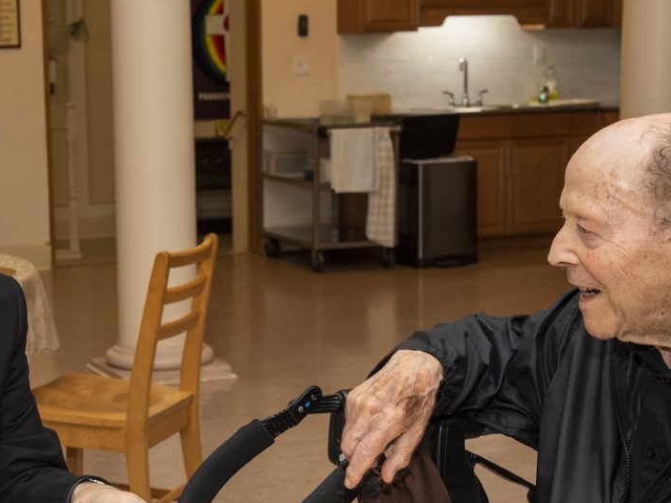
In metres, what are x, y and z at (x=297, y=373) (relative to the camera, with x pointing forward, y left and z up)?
(6.42, 0.18, -0.56)

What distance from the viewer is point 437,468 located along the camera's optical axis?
2.14m

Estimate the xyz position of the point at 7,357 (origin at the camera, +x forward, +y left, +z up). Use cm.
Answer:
(219, 53, -17)

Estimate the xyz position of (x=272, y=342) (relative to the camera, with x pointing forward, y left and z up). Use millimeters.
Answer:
(7125, 324, -469)

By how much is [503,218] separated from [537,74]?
152cm

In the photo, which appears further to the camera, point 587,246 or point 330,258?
point 330,258

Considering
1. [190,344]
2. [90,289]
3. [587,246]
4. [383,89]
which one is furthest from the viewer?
[383,89]

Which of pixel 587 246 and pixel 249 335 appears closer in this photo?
pixel 587 246

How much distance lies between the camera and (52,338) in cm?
423

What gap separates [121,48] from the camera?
611cm

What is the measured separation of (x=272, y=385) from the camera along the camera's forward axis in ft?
20.4

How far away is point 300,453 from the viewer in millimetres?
5122

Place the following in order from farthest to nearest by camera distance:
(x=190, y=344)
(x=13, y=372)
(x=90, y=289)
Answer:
(x=90, y=289) → (x=190, y=344) → (x=13, y=372)

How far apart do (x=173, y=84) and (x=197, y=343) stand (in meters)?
2.40

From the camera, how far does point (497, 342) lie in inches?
85.5

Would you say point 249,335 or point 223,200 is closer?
point 249,335

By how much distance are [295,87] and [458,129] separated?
4.10ft

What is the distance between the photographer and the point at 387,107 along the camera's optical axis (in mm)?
9984

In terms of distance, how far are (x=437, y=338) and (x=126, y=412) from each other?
1882 mm

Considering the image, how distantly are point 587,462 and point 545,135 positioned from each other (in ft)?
28.4

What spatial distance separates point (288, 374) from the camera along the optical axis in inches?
253

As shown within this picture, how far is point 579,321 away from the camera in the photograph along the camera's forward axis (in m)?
2.10

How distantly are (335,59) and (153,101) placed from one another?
452 cm
